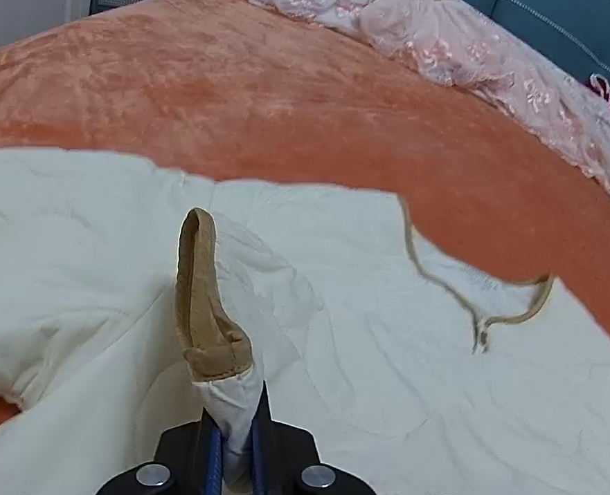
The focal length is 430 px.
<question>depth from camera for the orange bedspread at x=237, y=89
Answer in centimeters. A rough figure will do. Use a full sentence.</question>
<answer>The estimated depth of the orange bedspread at x=237, y=89 from the camera is 49 cm.</answer>
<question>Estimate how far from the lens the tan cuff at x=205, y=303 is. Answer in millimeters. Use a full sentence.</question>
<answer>From the viewpoint of this photo, the tan cuff at x=205, y=303 is 104 mm away.</answer>
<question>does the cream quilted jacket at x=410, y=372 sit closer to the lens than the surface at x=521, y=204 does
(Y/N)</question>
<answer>Y.</answer>
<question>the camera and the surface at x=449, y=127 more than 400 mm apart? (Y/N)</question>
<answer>Y.</answer>
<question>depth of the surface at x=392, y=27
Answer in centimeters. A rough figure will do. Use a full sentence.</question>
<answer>The surface at x=392, y=27 appears at a camera distance of 93 cm.</answer>
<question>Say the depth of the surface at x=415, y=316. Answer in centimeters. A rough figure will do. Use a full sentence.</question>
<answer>From the lens, the surface at x=415, y=316 is about 27 cm away.</answer>
